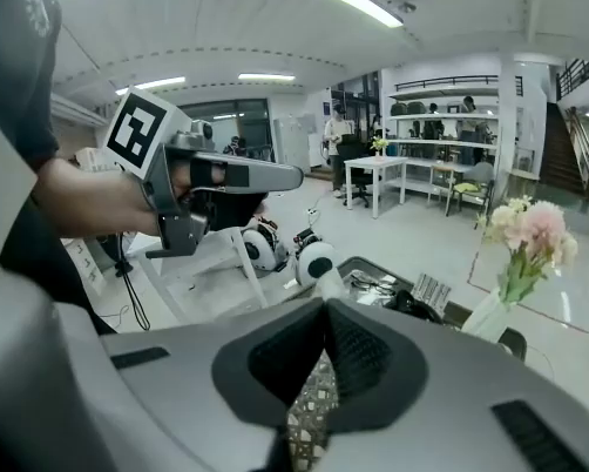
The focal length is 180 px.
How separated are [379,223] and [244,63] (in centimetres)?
389.9

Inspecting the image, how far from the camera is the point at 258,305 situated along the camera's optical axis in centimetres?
140.0

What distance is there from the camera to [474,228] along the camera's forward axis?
1499 millimetres

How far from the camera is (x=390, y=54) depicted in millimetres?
2012

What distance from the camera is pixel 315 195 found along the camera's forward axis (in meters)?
3.43

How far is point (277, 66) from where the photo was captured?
2.79m

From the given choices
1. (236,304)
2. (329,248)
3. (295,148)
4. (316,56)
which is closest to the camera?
(329,248)

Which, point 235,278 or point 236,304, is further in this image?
point 235,278

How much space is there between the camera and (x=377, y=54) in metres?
2.17

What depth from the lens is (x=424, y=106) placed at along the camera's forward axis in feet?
6.30

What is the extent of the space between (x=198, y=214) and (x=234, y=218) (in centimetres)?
4.3

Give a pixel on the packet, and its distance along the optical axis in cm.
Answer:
[430, 290], 34.9 cm

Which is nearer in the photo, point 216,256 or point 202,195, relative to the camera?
point 202,195

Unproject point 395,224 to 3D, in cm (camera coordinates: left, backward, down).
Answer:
(-124.9, -196.4, -11.6)

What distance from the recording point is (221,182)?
0.15 meters

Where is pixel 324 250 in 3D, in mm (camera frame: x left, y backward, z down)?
(-199, -1185, 101)

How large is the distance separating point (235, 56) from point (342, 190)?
3165 millimetres

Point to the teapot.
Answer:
(415,308)

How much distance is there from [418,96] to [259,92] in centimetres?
406.7
